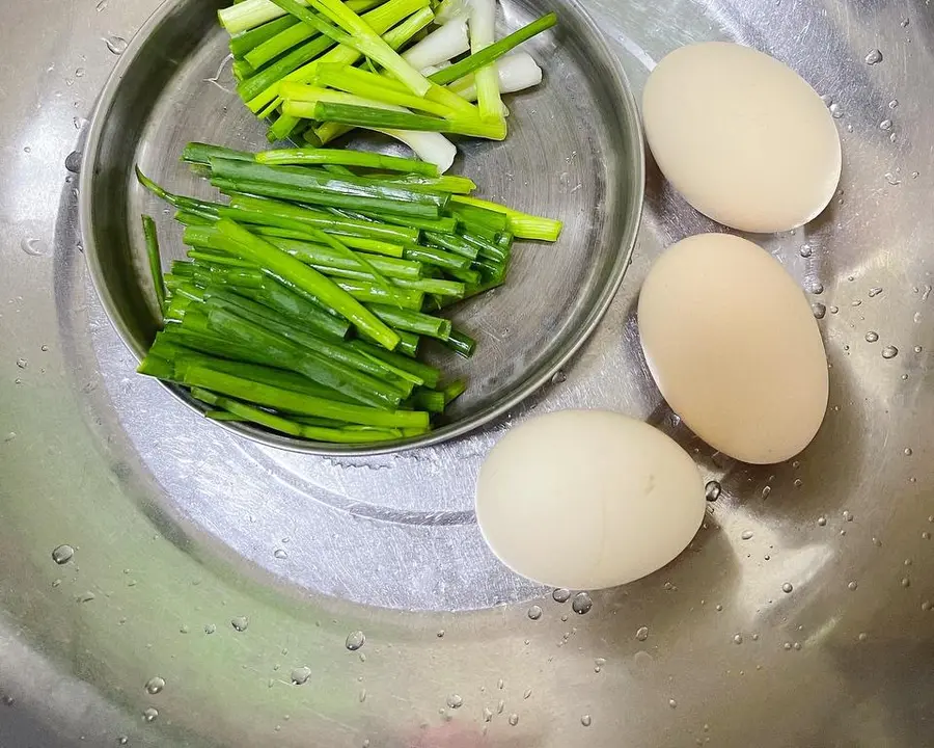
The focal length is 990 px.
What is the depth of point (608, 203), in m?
0.273
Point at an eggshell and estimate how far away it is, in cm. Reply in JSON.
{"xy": [734, 348], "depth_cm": 23.2}
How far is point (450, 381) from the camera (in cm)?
26.6
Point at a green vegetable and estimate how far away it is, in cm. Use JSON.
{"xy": [155, 262], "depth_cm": 26.3}
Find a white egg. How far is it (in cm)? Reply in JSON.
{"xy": [588, 500], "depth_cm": 22.8}
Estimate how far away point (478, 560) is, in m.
0.275
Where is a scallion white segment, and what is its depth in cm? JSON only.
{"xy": [507, 76], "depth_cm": 26.8}
